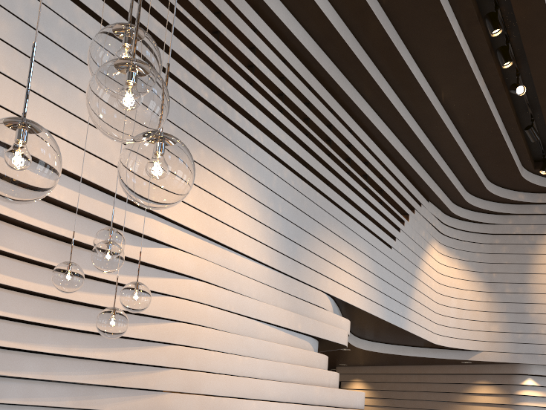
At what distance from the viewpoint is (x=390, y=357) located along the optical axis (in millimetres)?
12367

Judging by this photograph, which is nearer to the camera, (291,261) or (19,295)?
(19,295)

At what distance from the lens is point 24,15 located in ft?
12.7

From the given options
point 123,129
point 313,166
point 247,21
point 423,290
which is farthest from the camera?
point 423,290

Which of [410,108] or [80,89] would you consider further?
[410,108]

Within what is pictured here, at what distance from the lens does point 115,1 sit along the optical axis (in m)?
4.59

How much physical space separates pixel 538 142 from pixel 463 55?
3.57 m

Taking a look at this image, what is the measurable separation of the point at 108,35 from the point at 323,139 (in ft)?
21.0

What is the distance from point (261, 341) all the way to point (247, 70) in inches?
95.8

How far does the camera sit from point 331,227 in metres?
7.52

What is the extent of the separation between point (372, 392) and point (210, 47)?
35.9 feet

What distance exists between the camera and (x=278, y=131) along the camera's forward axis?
21.5ft

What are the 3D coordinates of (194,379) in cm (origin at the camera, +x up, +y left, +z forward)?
(-134, 61, 493)

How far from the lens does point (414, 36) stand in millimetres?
7698

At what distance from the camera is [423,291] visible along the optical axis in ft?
35.0

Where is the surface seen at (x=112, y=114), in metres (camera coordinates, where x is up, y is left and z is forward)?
(0.17, 0.31, 1.31)

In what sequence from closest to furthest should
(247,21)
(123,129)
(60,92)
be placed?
(123,129) → (60,92) → (247,21)

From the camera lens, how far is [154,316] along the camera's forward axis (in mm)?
4860

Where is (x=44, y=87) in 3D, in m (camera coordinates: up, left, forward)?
(0.68, 1.34, 3.94)

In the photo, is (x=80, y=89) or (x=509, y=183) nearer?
(x=80, y=89)

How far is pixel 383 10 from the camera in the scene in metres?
7.30

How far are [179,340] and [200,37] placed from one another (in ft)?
8.19

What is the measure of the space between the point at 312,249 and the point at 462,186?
17.4 feet
